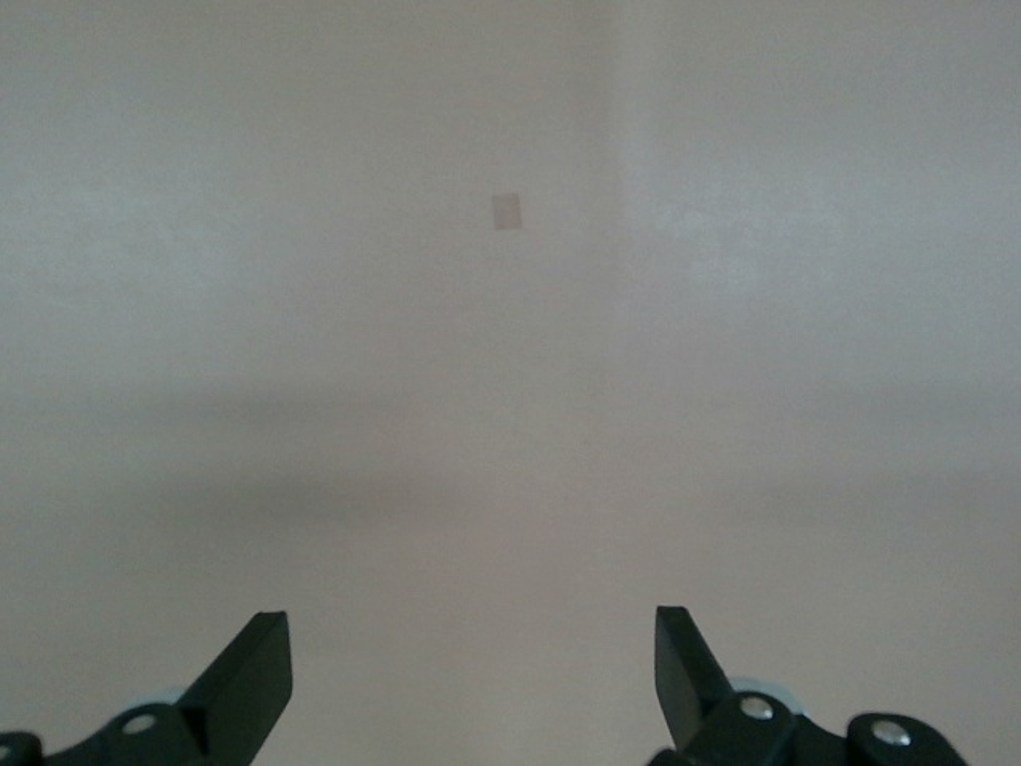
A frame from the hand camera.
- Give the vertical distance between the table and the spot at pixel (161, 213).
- 0.0 centimeters.
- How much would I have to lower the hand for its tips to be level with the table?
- 38.8 centimeters.
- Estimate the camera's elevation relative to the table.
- 54.0 centimeters.
